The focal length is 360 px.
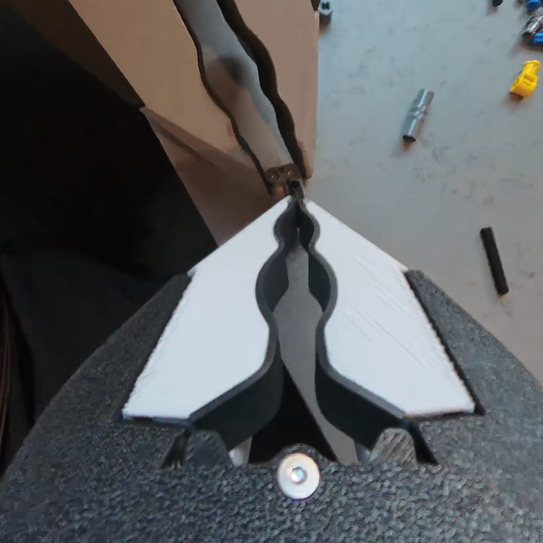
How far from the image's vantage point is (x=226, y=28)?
0.550 feet

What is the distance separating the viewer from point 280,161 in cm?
16.6

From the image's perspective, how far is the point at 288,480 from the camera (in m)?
0.056

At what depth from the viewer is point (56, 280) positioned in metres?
0.280

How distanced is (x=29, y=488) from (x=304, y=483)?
4.1 centimetres

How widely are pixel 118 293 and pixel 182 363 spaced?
232 mm

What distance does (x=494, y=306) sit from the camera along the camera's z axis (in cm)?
16.1

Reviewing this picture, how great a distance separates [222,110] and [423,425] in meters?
0.113

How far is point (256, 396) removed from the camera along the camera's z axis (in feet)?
0.234

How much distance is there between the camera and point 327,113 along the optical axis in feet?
0.542

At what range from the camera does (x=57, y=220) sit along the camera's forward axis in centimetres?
30.0

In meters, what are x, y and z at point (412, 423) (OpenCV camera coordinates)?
(0.025, 0.026, 0.063)

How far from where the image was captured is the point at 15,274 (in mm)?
273

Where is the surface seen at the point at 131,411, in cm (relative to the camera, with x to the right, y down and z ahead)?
(-2.4, 2.4, 6.9)

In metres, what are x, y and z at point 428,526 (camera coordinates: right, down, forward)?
(0.020, 0.032, 0.048)
